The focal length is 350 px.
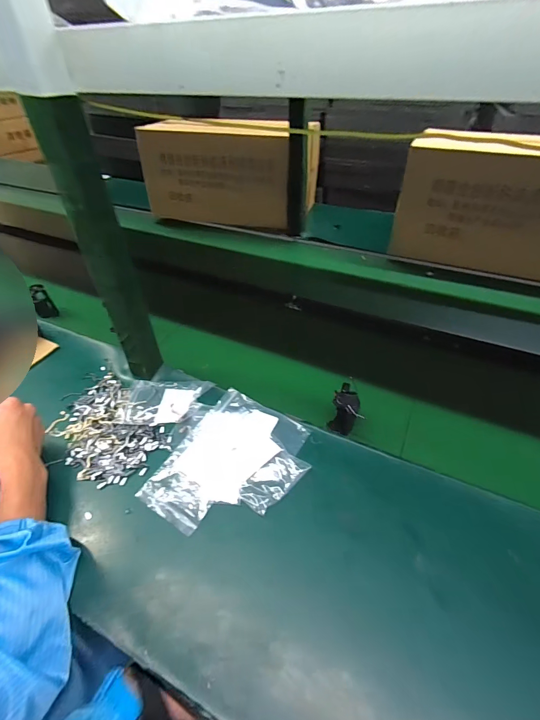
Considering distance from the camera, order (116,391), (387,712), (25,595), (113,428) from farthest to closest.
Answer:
(116,391) > (113,428) > (25,595) > (387,712)

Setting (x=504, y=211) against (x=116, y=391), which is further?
(x=504, y=211)

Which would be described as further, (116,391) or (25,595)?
(116,391)

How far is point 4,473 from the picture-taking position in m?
0.413

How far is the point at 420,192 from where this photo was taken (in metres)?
0.855

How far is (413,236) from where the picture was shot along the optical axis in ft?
2.969

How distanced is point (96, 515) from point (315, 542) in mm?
283

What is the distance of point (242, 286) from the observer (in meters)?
0.807

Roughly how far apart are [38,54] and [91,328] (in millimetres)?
529

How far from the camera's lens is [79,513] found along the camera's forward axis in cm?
45.5

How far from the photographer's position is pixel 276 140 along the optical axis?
94.2 cm

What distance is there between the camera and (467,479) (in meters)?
0.473

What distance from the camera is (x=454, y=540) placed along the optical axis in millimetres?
406

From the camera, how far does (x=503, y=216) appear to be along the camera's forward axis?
0.826 m

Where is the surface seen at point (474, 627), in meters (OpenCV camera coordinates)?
(0.210, 0.275, 0.356)

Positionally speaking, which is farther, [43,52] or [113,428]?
[113,428]

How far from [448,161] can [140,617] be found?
102.2 cm

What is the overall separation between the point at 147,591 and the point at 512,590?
0.400 meters

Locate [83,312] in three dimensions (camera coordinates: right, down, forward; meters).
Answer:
(-0.453, -0.115, 0.841)

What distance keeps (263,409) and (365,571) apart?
25.7 cm

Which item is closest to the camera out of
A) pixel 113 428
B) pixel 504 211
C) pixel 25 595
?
pixel 25 595

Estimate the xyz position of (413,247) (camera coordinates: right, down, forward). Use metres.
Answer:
(0.381, -0.298, 0.917)

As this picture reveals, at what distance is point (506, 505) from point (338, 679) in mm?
277
